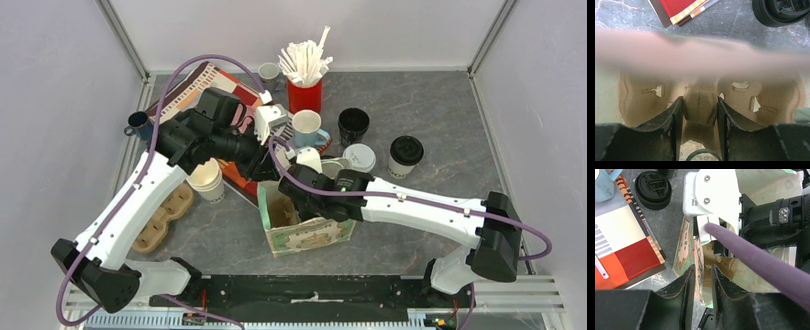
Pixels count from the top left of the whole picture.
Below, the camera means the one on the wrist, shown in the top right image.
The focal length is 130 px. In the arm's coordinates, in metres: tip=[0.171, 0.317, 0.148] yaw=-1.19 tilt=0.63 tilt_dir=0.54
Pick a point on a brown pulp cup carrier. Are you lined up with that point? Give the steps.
Brown pulp cup carrier: at (642, 100)
Going straight down, the gripper lands at: (700, 99)
Error right in the picture ≈ -0.080 m
Error up in the picture ≈ -0.012 m
Picture right, in the arm's axes = (cos(yaw), sin(yaw)) = (cos(-1.19), sin(-1.19)) = (0.372, -0.928)
Picture up, in the arm's axes = (-sin(yaw), cos(yaw)) = (0.928, 0.372)
Move = error right × picture right + error up × picture up = -0.080 × (0.372, -0.928) + (-0.012) × (0.928, 0.372) = (-0.041, 0.070) m
Target = tip + move = (0.171, 0.317) + (-0.041, 0.070) = (0.130, 0.387) m
Length of the move = √((-0.041)² + 0.070²) = 0.081 m
Lined up (within 0.02 m)? 0.081 ≥ 0.02, so no
